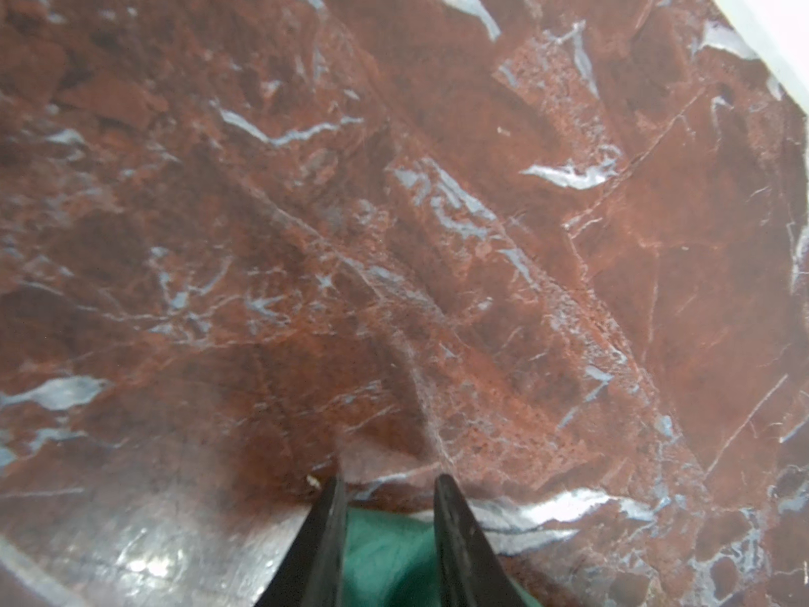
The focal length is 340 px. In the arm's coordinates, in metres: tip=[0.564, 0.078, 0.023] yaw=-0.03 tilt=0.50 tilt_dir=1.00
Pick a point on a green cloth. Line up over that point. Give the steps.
Green cloth: pixel (390, 542)
Spot straight below the gripper: (380, 482)
Gap right in the picture ~ 0.002 m
Gap up in the picture ~ -0.016 m
Picture right, in the arm's axes = (cos(yaw), sin(yaw)) = (cos(-0.03), sin(-0.03)) = (1.000, -0.030)
Picture up, in the arm's axes = (-sin(yaw), cos(yaw)) = (0.030, 1.000)
Move = gap right * picture right + gap up * picture up = 0.002 * (1.000, -0.030) + (-0.016) * (0.030, 1.000) = (0.002, -0.016) m
Target = tip + move = (0.564, 0.078) + (0.002, -0.016) = (0.566, 0.062) m
Distance to move = sqrt(0.002**2 + (-0.016)**2) = 0.016 m
Lined up already (within 0.02 m)? 0.016 < 0.02, so yes
